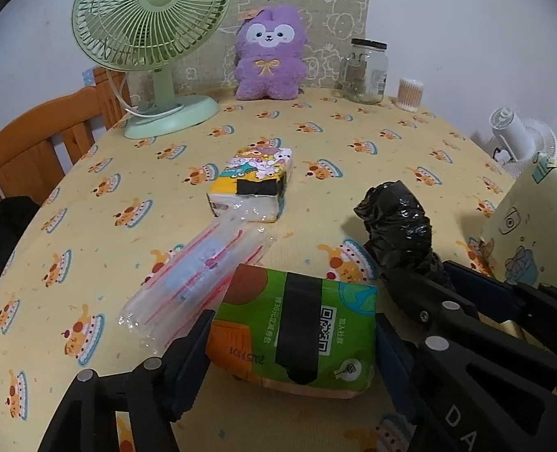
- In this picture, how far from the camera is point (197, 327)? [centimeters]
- About 9.6 centimeters from the camera.
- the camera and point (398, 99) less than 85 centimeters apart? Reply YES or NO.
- YES
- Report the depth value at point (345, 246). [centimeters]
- Roughly 16.5 centimeters.
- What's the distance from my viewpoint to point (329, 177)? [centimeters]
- Close to 22.8 centimeters.
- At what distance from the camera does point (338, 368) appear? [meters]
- It's 0.086 meters away.
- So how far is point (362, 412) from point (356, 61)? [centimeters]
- They're about 52.5 centimeters apart.
